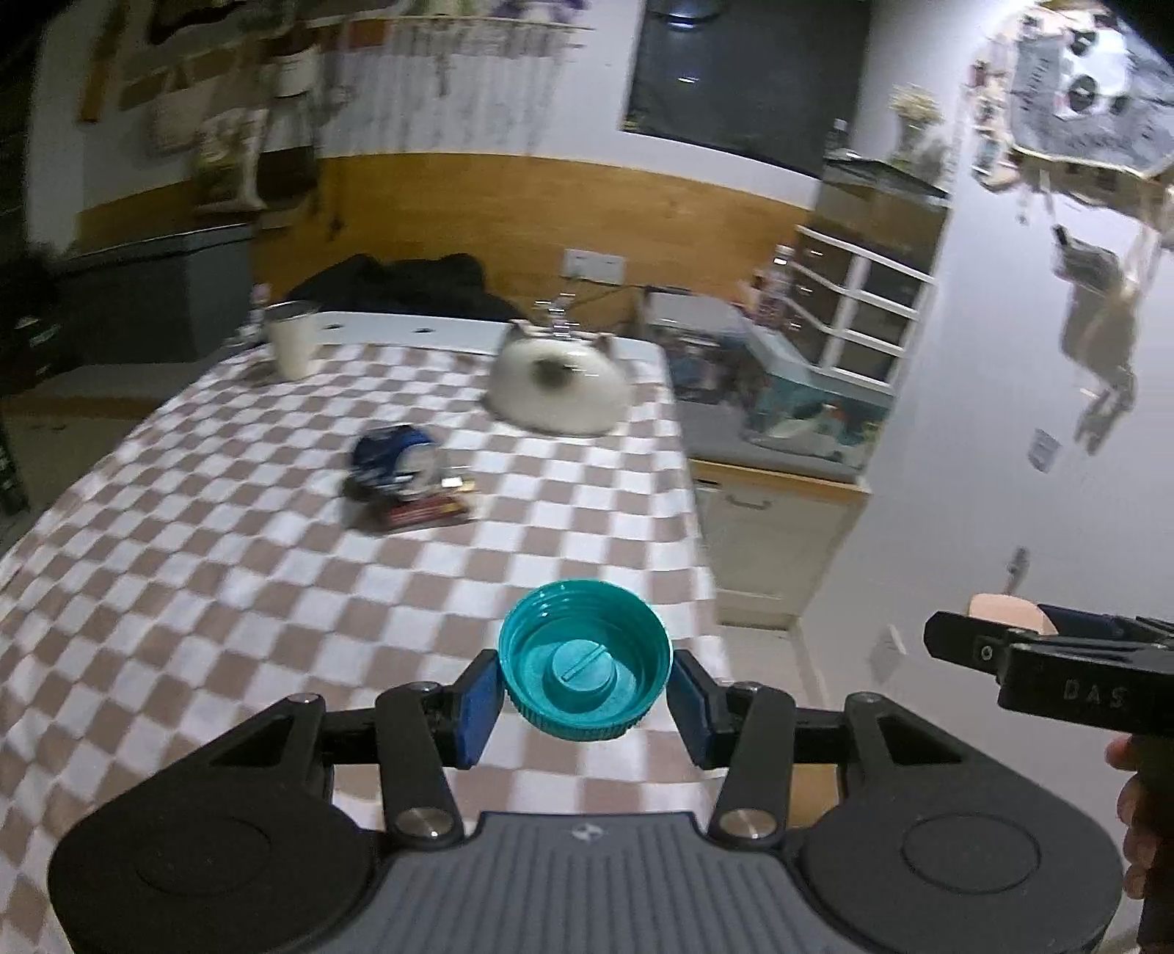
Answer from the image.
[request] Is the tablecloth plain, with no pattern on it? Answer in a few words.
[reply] No, it's checked.
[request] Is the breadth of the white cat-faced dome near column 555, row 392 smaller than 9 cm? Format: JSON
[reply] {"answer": false}
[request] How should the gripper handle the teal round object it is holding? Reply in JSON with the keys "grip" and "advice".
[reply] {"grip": "gentle but firm, on opposite sides of the rim", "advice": "keep it level and avoid squeezing hard enough to bend it"}
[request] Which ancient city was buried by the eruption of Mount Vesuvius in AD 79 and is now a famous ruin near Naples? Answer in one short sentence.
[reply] The city was Pompeii.
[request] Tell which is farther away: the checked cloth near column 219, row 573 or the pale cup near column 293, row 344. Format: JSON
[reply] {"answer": "pale cup"}
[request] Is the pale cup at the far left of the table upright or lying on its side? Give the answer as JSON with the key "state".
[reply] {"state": "upright"}
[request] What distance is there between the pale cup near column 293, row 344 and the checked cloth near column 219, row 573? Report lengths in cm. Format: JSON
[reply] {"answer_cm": 41.3}
